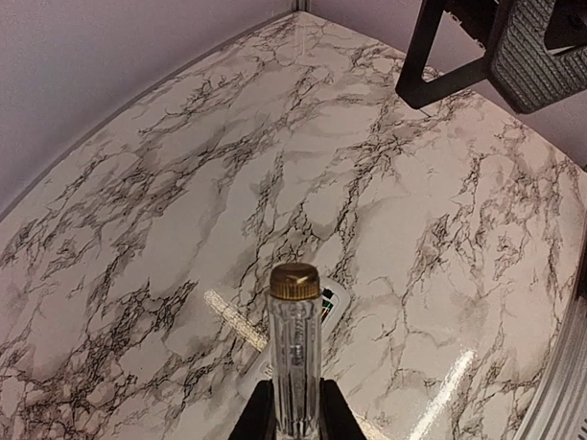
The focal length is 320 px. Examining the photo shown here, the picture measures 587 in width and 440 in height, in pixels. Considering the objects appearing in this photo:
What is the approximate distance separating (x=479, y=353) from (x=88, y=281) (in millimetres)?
449

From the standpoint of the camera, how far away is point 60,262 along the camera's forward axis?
33.7cm

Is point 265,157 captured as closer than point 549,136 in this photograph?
Yes

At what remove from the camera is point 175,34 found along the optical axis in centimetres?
48.9

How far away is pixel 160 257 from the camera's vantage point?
344mm

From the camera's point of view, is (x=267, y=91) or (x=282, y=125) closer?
(x=282, y=125)

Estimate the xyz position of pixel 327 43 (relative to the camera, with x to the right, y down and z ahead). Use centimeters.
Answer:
(6.6, -34.1, 56.1)

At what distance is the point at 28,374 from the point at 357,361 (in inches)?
15.01

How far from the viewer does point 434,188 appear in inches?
15.44

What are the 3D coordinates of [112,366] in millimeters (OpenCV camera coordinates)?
(-191, 153, 280)

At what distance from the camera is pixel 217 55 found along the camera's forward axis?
0.541 meters

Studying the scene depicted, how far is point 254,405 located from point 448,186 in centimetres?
39.7

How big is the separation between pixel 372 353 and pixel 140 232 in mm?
293

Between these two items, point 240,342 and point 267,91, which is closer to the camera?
point 240,342

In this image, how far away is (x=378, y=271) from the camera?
33.7 cm

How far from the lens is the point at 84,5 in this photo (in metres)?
0.329

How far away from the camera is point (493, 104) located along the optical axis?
491 millimetres

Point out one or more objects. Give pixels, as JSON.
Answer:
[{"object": "clear rod", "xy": [294, 358]}, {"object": "brass cap", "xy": [296, 280]}]
